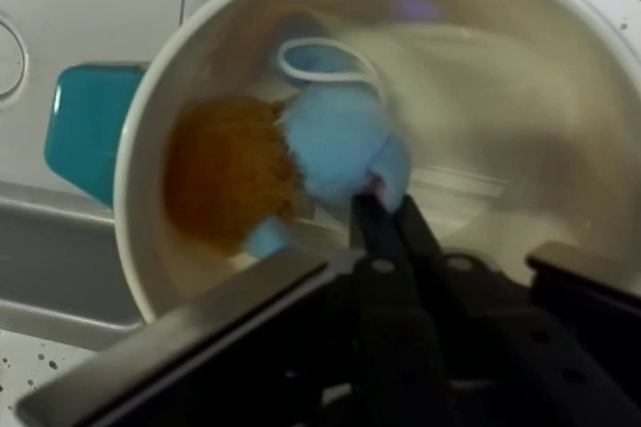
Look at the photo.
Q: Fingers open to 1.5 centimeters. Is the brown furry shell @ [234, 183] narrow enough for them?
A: no
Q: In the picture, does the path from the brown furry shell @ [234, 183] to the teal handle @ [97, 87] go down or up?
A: up
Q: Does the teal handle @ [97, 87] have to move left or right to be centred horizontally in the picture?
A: right
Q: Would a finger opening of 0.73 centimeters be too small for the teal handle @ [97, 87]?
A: yes
